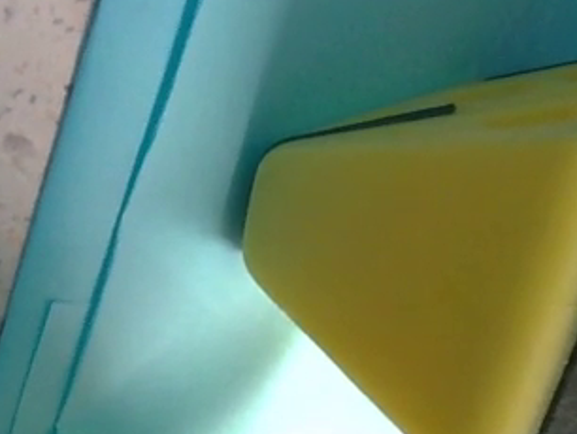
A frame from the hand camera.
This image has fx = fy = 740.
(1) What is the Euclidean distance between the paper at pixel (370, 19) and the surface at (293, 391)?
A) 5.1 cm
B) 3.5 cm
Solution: A) 5.1 cm
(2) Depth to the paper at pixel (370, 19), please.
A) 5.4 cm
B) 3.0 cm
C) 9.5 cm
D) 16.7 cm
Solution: C) 9.5 cm
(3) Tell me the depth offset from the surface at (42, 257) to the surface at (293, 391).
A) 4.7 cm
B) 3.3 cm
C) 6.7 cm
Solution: B) 3.3 cm
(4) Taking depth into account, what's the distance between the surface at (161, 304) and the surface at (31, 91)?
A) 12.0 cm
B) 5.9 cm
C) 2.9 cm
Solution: C) 2.9 cm
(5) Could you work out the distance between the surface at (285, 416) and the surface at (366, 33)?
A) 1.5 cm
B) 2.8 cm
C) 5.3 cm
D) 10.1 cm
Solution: C) 5.3 cm
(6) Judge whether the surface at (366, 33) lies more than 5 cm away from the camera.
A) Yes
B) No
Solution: A) Yes
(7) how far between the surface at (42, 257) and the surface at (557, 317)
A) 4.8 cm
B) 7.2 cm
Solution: A) 4.8 cm
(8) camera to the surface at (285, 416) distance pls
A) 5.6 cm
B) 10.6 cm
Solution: B) 10.6 cm
